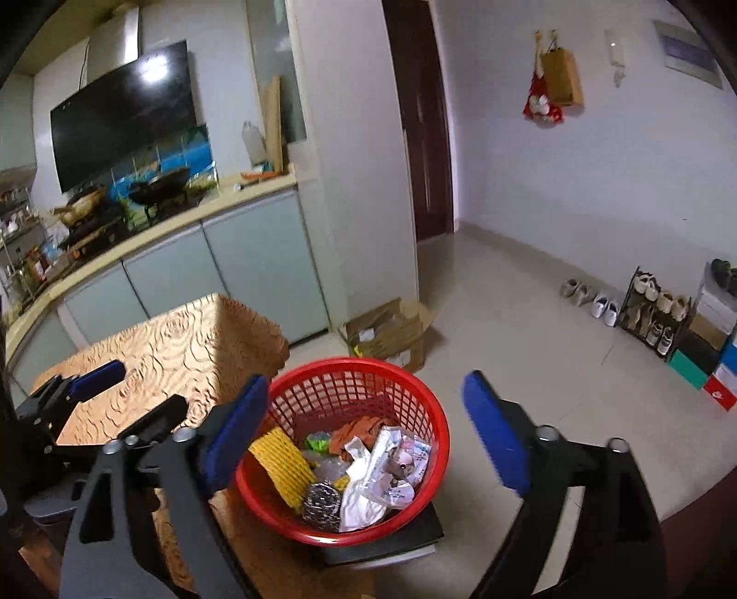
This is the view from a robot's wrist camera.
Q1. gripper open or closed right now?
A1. The gripper is open.

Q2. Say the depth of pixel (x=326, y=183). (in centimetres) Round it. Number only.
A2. 78

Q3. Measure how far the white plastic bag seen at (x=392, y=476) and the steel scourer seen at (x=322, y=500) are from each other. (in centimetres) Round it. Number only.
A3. 8

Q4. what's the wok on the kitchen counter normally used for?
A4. It's used for cooking food, like stir-frying.

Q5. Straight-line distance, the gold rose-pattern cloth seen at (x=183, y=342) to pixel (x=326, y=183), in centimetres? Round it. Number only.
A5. 60

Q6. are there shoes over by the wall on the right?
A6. Yes, there are several pairs of shoes there.

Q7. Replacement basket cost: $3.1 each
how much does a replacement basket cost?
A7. $3.1 each

